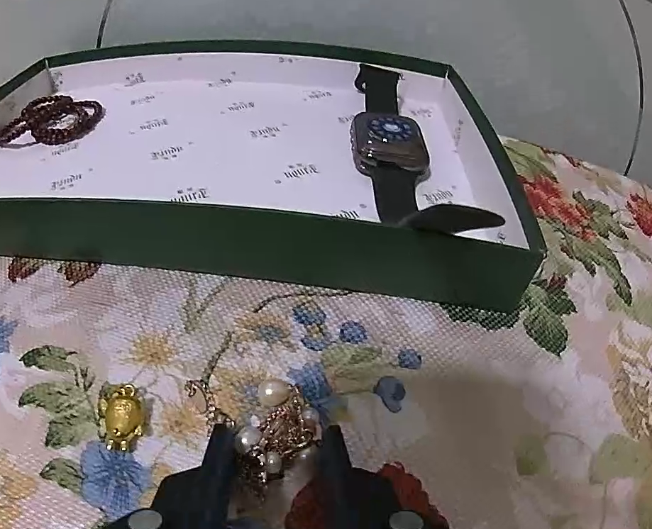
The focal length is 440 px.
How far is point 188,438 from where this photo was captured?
11.8 centimetres

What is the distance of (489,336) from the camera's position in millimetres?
160

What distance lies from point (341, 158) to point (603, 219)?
0.567ft

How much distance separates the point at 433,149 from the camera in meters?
0.256

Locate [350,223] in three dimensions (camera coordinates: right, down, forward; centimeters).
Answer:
(0.8, -1.4, 14.2)

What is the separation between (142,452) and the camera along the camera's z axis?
112 millimetres

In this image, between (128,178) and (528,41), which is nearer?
(128,178)

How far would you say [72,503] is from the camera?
0.316 feet

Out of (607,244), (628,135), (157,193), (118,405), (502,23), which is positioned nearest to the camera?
(118,405)

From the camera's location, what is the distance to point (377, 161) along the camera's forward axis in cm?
22.0

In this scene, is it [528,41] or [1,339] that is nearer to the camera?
[1,339]

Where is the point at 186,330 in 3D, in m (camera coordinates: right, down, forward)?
(-0.049, 0.022, 0.146)

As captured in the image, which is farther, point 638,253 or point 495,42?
point 495,42

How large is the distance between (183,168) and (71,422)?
0.469 feet

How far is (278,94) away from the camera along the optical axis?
291 millimetres

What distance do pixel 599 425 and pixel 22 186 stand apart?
301mm

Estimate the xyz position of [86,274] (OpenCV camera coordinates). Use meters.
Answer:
(-0.097, 0.001, 0.160)

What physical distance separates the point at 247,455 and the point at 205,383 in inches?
1.16

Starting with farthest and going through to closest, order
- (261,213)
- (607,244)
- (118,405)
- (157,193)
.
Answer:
(607,244), (157,193), (261,213), (118,405)

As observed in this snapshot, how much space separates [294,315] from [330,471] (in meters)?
0.072

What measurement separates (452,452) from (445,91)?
0.840 ft

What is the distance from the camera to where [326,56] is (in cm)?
29.1

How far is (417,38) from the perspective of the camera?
29.7 centimetres
